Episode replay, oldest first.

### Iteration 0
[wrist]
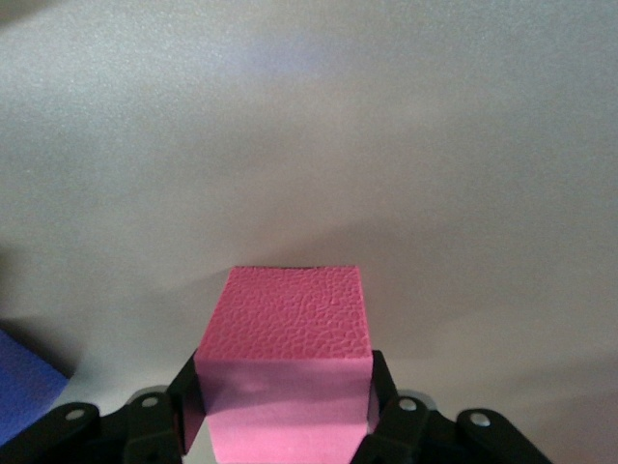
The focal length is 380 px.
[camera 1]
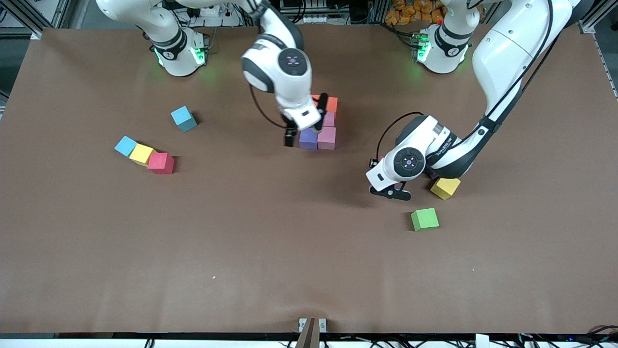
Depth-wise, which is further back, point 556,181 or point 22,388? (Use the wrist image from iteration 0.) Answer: Point 22,388, I'd say.

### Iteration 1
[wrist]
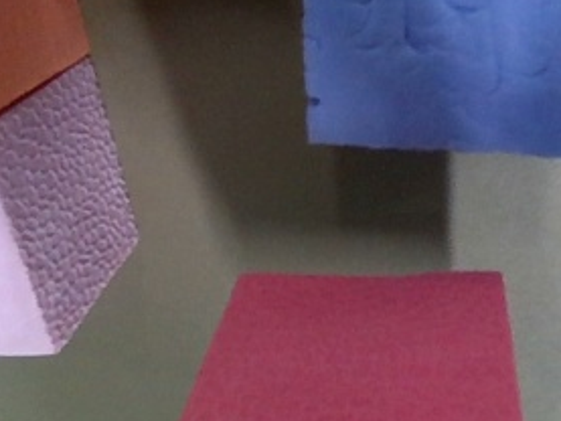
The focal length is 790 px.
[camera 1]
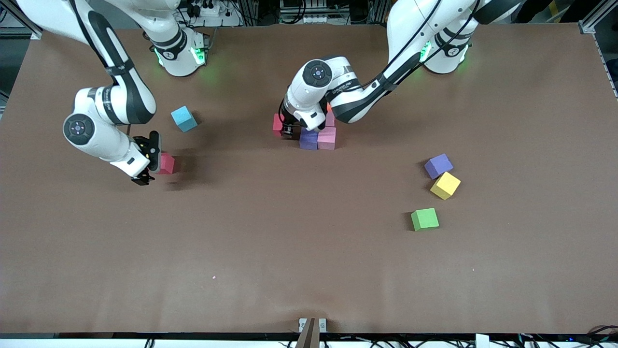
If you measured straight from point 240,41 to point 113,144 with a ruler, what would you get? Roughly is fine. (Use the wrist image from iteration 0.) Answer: It comes to 67 mm.
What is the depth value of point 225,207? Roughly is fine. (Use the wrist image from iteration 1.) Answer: Approximately 240 mm.
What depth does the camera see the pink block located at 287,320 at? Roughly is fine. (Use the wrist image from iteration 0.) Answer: It's about 140 mm away.
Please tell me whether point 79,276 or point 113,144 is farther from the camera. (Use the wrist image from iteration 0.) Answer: The farther one is point 79,276.
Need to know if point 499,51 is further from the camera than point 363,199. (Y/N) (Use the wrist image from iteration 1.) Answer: N
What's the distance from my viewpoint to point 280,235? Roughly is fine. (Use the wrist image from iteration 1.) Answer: It's roughly 240 mm from the lens.
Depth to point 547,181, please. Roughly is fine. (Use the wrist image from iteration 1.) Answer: Around 208 mm.
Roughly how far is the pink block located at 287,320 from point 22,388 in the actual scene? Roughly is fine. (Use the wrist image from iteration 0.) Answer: My estimate is 159 mm.
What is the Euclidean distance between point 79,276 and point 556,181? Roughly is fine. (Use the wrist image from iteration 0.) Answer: ~223 mm
